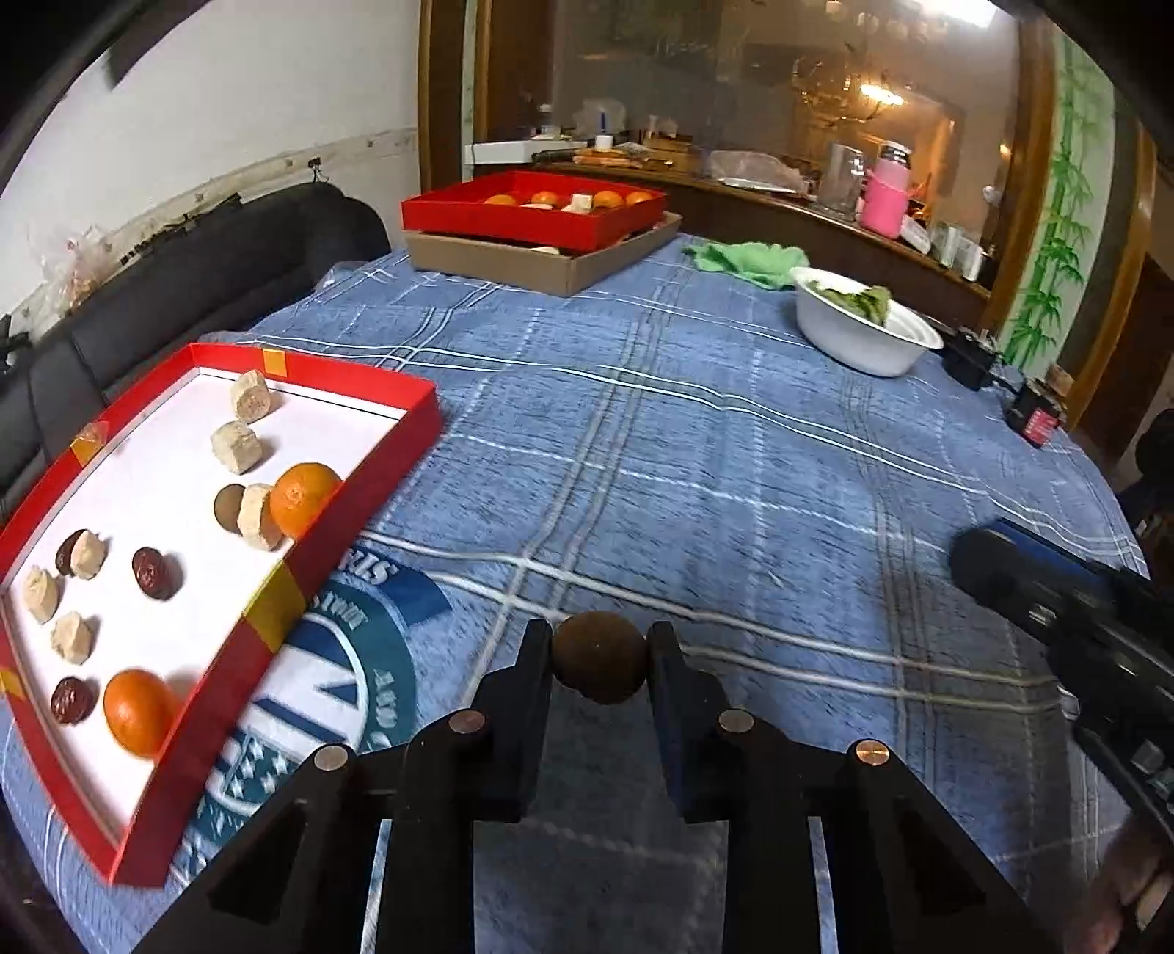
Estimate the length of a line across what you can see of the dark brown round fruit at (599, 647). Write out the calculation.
Physical span ≈ 2.3 cm
Edges: (599, 611), (599, 703)
Apparent span = 703 - 611 = 92 px
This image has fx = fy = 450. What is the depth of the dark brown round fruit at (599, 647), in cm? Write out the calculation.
Depth = focal length · physical span / apparent span = 450 · 2.3 / 92 = 11.2 cm
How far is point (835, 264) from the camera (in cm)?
60.4
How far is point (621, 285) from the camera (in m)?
0.38
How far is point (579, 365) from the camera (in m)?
0.27
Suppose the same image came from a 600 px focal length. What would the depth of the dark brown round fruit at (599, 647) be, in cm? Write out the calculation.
Depth = focal length · physical span / apparent span = 600 · 2.3 / 92 = 15.0 cm
